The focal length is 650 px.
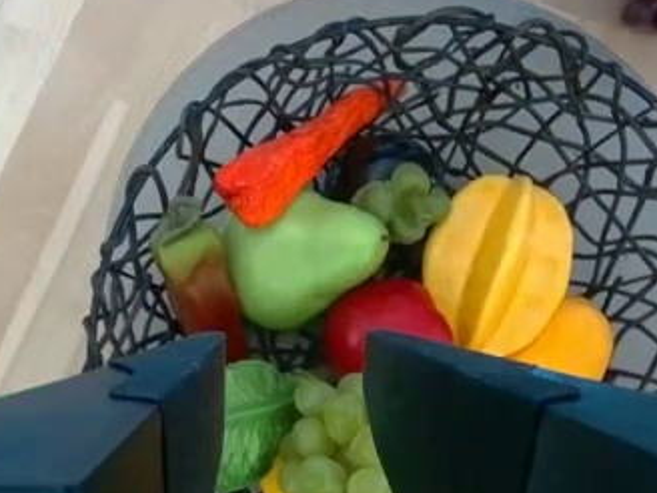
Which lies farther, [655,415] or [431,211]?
[431,211]

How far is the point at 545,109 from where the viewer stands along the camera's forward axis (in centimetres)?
37.6

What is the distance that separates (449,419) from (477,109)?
0.32 m

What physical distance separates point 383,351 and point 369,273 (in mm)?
229

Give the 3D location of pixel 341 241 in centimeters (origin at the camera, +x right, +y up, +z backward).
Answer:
(0.5, 0.2, -32.2)

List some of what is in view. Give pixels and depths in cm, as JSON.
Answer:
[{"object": "carrot", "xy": [301, 153], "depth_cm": 32.7}, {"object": "yellow fruit", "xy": [499, 263], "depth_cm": 34.2}, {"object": "green pear-shaped fruit", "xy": [301, 257], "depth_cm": 32.2}, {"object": "green grapes", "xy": [339, 481], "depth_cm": 27.2}]

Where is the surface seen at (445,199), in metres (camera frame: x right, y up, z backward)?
(0.060, 0.025, -0.357)

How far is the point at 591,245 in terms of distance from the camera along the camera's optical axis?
0.40 metres

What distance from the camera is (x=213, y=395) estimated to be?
94 mm

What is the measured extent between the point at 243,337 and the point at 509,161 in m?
0.19

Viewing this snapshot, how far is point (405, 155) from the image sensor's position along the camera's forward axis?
1.195 ft

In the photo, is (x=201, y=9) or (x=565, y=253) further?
(x=201, y=9)

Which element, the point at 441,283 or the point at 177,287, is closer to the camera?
the point at 177,287

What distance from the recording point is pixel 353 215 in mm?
330

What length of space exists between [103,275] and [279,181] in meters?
0.10

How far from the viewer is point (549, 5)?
451 mm

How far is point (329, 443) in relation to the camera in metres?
0.28

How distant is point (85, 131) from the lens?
0.40 m
